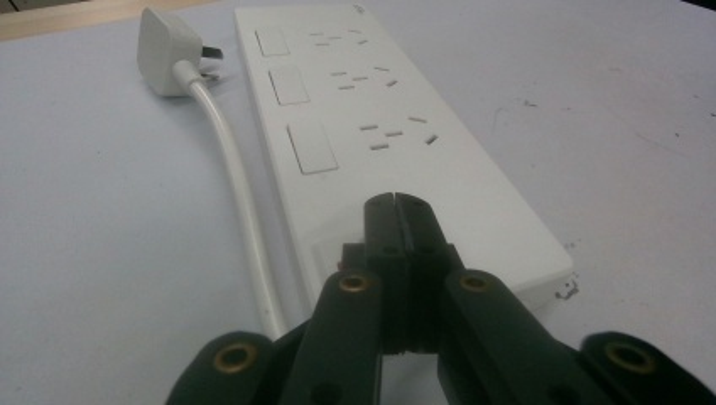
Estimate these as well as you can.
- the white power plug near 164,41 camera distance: 7 in
